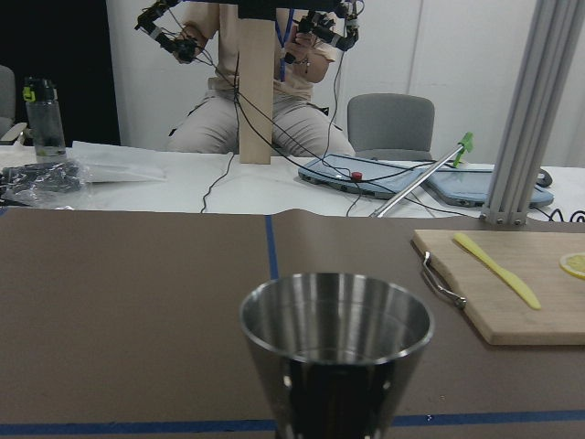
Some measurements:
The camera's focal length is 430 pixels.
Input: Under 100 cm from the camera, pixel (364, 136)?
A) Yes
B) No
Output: B
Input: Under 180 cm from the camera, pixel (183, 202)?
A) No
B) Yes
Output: B
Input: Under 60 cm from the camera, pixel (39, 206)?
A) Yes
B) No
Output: B
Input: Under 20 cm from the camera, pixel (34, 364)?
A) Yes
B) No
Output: B
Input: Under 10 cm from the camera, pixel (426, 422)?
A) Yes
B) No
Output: B
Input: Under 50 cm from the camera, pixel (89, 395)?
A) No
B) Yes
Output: B
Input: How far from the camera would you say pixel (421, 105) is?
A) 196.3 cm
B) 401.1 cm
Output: A
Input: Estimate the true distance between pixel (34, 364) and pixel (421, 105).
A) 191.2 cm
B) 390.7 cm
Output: A
